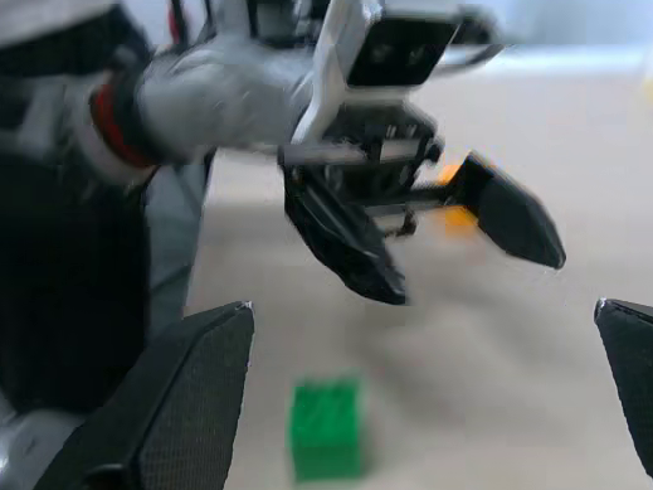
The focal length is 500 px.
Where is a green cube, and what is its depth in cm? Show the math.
Location: (325, 431)
Edge pixels: (321, 382), (329, 480)
Apparent span = √((329 - 321)² + (480 - 382)²) = 98 px
True span ≈ 4.2 cm
Depth = focal length × true span / apparent span = 500 × 4.2 / 98 = 21.4 cm
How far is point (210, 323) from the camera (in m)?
0.08
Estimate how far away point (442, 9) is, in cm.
19.5
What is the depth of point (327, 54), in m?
0.22
